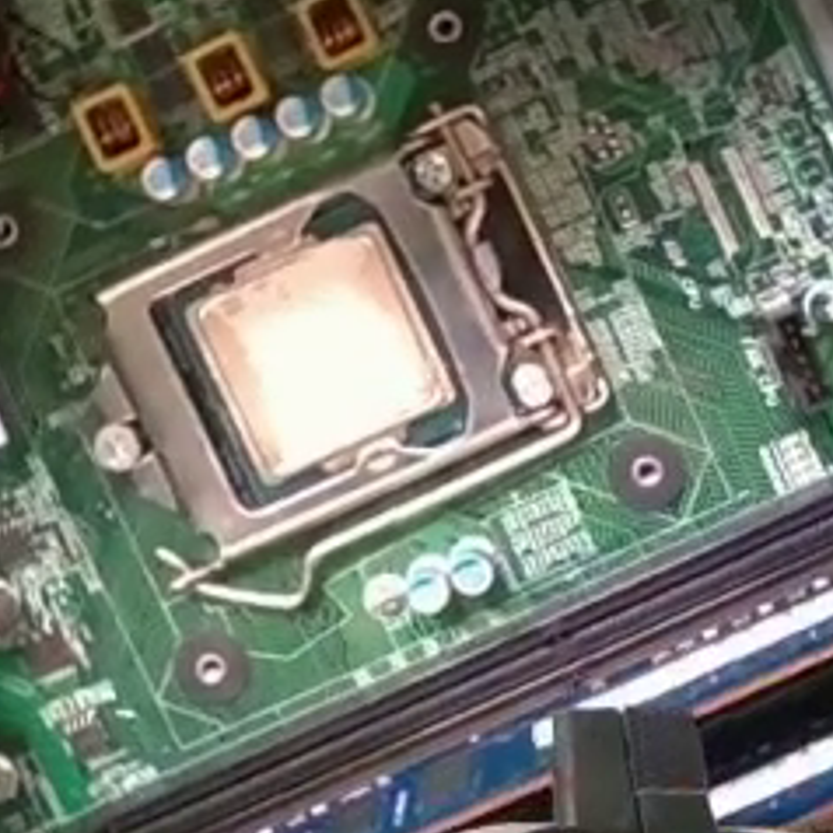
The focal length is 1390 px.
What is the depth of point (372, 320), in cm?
20.9
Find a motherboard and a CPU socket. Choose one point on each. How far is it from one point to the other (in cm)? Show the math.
Motherboard: at (162, 243), depth ≈ 21.2 cm
CPU socket: at (372, 348), depth ≈ 20.9 cm
Offset across the image ≈ 3.6 cm
Depth offset = 21.2 - 20.9 = 0.3 cm
Distance = sqrt(offset across the image^2 + depth offset^2) = sqrt(3.6^2 + 0.3^2) = 3.6 cm
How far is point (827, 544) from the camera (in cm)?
21.0
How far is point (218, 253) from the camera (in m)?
0.21
